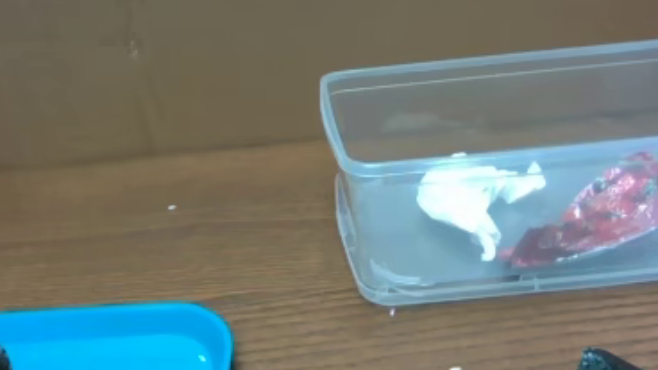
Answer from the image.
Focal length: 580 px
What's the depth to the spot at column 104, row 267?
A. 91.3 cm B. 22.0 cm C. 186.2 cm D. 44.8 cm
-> D
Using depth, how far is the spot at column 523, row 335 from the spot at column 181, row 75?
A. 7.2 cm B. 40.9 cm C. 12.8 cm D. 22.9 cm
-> B
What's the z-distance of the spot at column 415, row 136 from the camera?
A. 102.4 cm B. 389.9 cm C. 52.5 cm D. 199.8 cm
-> C
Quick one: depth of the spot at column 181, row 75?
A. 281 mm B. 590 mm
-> B
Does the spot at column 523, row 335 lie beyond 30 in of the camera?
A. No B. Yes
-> A
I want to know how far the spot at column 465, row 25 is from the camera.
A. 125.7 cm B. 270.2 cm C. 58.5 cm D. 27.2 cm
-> C
